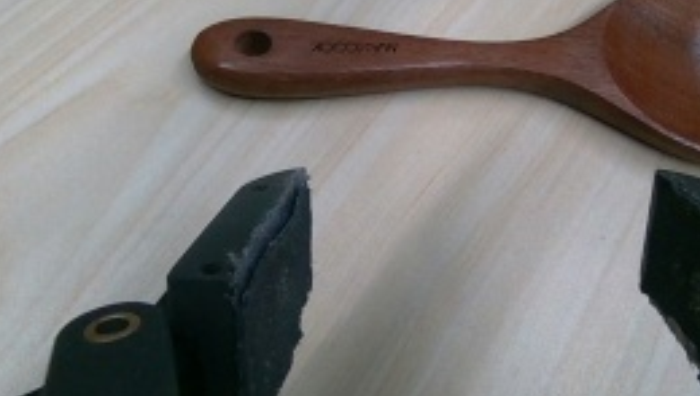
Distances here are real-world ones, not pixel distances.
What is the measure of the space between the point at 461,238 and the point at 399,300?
1.01 inches

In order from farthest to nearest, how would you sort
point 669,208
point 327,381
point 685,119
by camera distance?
point 685,119
point 327,381
point 669,208

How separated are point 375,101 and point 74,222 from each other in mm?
89

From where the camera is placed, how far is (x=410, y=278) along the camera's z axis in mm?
162

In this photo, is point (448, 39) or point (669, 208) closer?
point (669, 208)

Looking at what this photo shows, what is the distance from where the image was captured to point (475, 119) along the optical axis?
181mm

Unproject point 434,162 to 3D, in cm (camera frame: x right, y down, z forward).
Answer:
(2.6, -1.1, 17.5)

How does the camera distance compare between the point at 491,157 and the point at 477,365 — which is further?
the point at 491,157

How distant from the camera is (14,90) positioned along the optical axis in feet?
0.572

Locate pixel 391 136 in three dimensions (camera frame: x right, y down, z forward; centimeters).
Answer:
(1.3, -1.9, 17.7)

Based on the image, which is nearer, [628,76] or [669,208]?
[669,208]

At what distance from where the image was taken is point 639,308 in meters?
0.163

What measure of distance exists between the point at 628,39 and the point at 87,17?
0.557 ft

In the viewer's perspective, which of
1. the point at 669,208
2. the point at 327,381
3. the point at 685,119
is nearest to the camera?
the point at 669,208

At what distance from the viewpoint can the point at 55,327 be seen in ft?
0.500

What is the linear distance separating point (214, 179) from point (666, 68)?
148 mm

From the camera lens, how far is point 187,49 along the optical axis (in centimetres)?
18.2

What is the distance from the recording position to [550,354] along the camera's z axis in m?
0.156

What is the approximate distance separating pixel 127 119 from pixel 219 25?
0.121 feet

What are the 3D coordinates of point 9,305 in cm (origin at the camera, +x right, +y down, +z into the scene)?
(-8.1, 2.6, 15.4)

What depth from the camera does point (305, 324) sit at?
15.6 centimetres

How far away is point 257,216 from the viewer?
8.5cm

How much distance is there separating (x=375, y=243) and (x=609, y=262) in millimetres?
70
